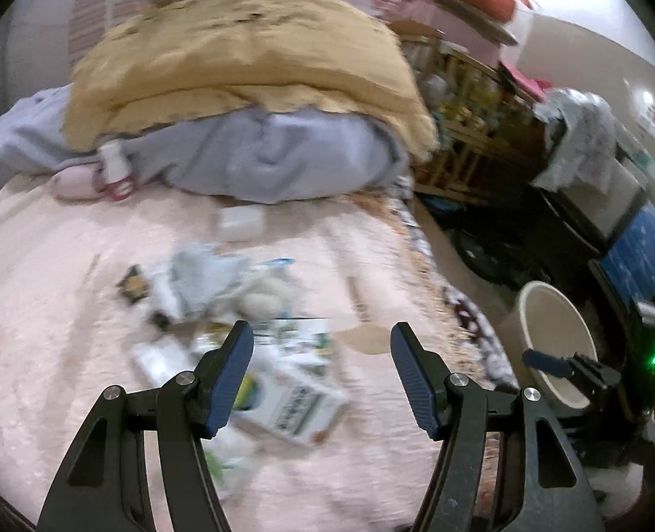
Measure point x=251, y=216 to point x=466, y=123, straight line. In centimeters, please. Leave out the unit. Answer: 96.1
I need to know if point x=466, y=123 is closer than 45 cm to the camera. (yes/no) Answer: no
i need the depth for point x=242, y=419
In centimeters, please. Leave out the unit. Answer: 19.3
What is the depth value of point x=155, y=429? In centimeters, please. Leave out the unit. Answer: 6.2
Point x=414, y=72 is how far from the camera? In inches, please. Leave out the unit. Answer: 29.2
